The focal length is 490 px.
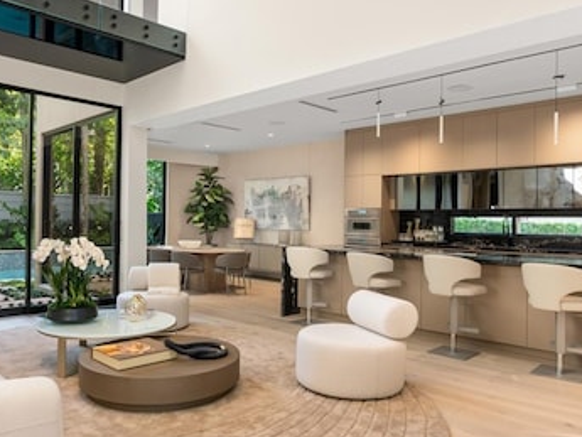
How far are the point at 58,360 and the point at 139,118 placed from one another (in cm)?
378

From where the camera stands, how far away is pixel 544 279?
4.34m

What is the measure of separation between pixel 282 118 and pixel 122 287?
140 inches

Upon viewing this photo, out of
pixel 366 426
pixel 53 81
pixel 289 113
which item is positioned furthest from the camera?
pixel 289 113

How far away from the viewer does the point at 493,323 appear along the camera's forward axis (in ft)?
17.0

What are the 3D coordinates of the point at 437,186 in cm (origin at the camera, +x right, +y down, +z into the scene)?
(233, -51, 801)

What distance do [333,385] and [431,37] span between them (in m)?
2.81

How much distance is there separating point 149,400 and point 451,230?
6.15 m

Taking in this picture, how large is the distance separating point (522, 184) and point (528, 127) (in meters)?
0.82

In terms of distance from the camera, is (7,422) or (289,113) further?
(289,113)

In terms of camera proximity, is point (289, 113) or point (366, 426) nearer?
point (366, 426)

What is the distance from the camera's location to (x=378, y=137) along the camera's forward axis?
8.21 metres

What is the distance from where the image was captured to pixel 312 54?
4.78 m

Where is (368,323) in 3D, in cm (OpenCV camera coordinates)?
(60, 82, 388)

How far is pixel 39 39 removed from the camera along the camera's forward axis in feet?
17.2

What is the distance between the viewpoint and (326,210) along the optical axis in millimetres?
9760

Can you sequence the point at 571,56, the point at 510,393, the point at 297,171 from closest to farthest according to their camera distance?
the point at 510,393
the point at 571,56
the point at 297,171

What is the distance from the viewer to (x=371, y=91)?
6.16 metres

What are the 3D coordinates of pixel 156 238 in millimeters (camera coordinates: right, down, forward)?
(-3256, 484, 11437)

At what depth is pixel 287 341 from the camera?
17.0 ft

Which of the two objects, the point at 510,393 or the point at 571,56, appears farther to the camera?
the point at 571,56

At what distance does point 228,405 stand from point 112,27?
4.17m

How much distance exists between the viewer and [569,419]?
134 inches
